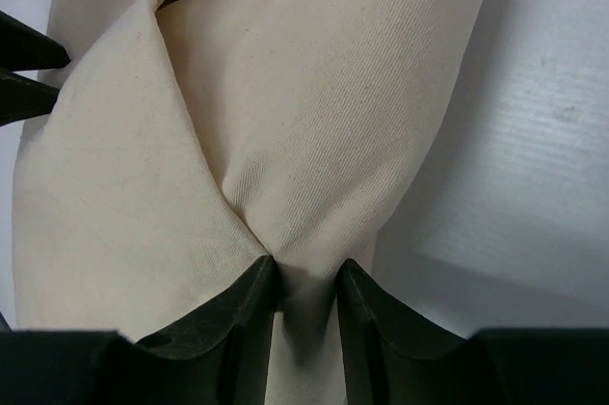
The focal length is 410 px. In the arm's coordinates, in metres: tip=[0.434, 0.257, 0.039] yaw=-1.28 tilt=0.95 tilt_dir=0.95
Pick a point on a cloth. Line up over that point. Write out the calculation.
Cloth: at (253, 118)
Where the gripper would land: (299, 259)
Error right in the picture ≈ -0.023 m
Error up in the picture ≈ 0.051 m
Picture right, in the arm's axes = (cos(yaw), sin(yaw)) = (cos(-1.28), sin(-1.28)) = (0.287, -0.958)
Picture up, in the arm's axes = (-sin(yaw), cos(yaw)) = (0.958, 0.287)
Move = error right * picture right + error up * picture up = -0.023 * (0.287, -0.958) + 0.051 * (0.958, 0.287) = (0.042, 0.037) m
Target = tip + move = (0.434, 0.257) + (0.042, 0.037) = (0.476, 0.294) m
Distance to move = sqrt(0.042^2 + 0.037^2) = 0.056 m
Lined up before the move (within 0.02 m)? 0.056 >= 0.02, so no
